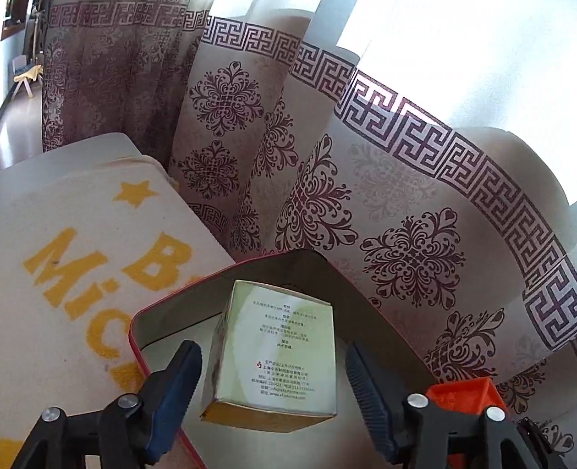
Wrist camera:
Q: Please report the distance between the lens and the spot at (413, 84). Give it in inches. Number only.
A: 7.2
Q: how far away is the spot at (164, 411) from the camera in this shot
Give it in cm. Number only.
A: 6.6
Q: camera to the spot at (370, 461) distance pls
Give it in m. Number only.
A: 0.174
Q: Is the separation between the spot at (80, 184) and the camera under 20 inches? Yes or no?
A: yes
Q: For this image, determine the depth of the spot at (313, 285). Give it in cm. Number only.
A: 27.4
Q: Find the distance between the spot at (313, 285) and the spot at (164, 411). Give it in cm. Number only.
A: 21.7
